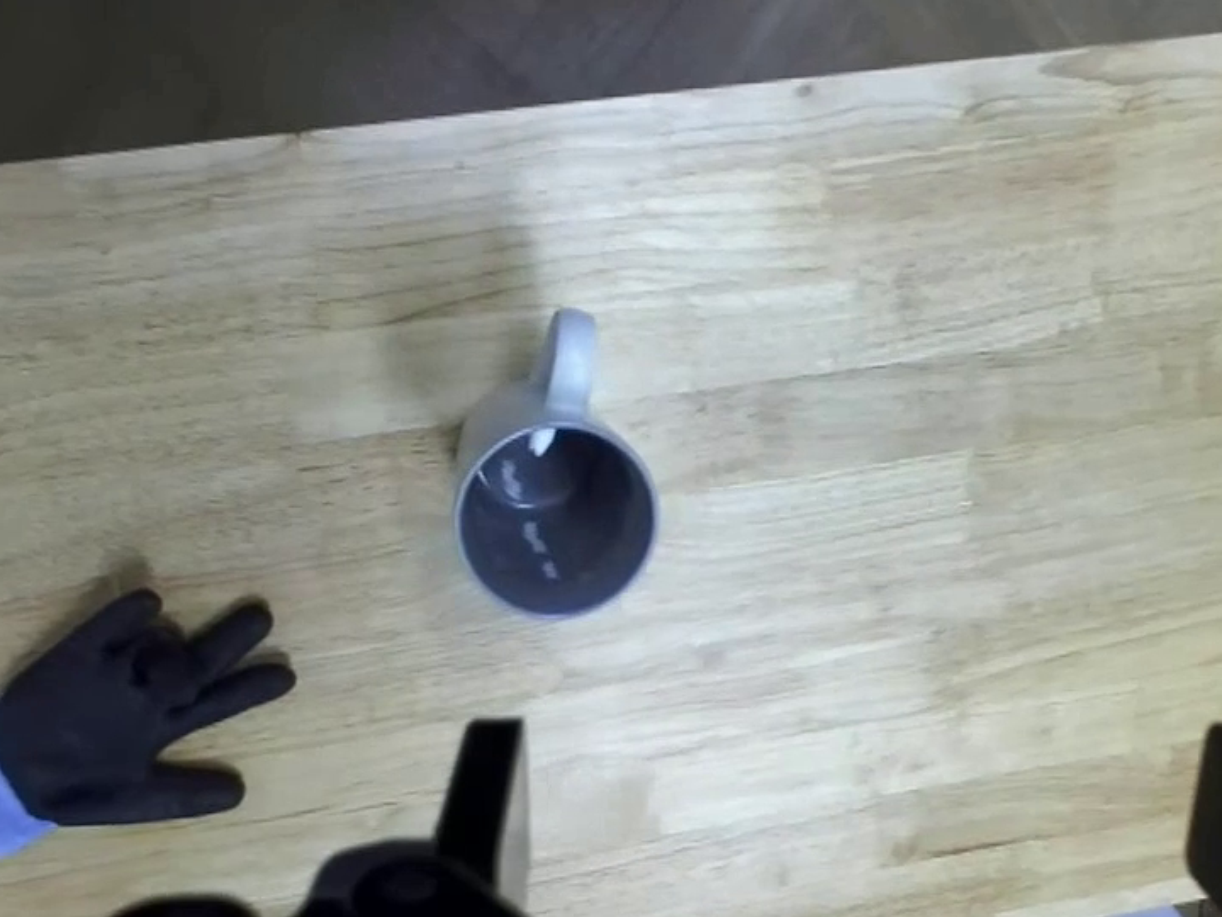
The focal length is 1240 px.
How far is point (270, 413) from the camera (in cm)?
59.2
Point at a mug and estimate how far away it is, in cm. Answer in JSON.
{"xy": [555, 495], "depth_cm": 62.0}
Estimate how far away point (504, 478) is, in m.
0.62
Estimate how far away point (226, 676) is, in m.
0.63
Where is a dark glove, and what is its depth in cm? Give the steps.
Position in the image: (43, 761)
Endpoints: (55, 646), (183, 817)
Size in the image = √((183 - 55)² + (817 - 646)²) = 214 px
True size ≈ 10.9 cm
Distance from the camera = focal length × true size / size in the image = 1240 × 10.9 / 214 = 63.2 cm
